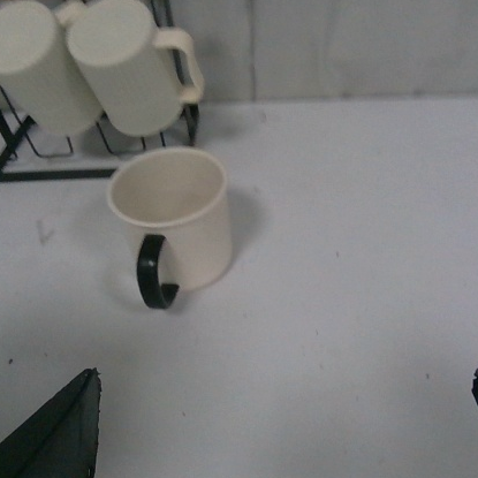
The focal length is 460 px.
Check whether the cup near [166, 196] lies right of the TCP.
no
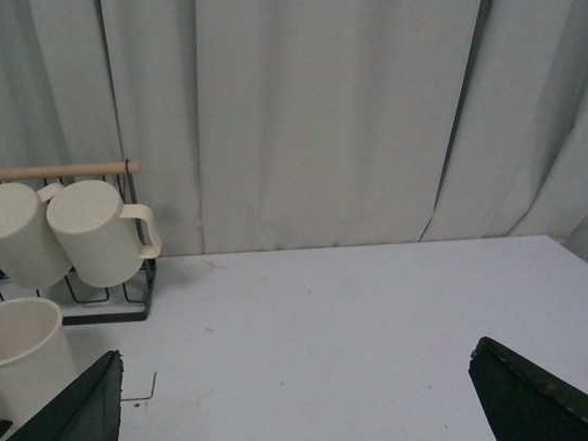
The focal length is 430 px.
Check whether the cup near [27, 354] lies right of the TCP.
no
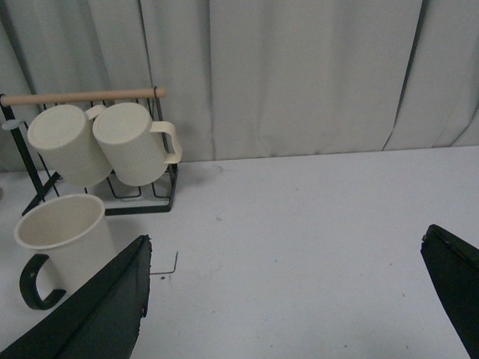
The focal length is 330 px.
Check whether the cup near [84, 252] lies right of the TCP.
no
